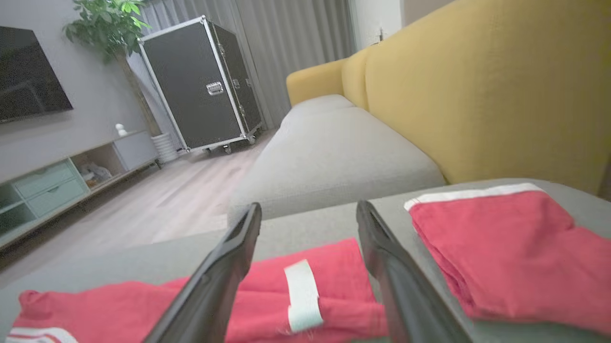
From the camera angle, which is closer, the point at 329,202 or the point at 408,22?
the point at 329,202

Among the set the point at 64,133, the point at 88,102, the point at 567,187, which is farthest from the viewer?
the point at 88,102

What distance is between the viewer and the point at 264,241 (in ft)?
1.126

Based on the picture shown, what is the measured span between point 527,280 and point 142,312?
34.5 centimetres

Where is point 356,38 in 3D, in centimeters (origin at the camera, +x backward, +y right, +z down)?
(-290.4, 63.0, -190.4)

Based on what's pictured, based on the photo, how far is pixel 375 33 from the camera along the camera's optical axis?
206.7 centimetres

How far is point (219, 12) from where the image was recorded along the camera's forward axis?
3031 mm

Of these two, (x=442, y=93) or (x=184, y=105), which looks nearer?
(x=442, y=93)

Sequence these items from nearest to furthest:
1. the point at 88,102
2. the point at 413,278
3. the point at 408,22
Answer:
the point at 413,278 → the point at 408,22 → the point at 88,102

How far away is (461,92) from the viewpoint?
18.36 inches

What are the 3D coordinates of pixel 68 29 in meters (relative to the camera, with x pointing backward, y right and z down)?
(-2.219, -2.410, -1.639)

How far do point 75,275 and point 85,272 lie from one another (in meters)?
0.016

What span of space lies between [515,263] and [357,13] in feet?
10.435

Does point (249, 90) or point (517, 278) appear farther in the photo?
point (249, 90)

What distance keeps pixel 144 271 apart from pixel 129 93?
358.2 centimetres

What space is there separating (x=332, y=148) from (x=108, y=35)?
3.170 m

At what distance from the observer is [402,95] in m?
0.809

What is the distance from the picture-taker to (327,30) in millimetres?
3074

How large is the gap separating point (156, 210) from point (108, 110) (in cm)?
186.9

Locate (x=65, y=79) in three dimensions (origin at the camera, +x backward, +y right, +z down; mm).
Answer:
(-2179, -2354, -1086)

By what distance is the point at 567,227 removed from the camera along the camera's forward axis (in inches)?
8.43

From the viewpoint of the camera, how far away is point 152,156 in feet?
8.836

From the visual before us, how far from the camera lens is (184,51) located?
2224 mm
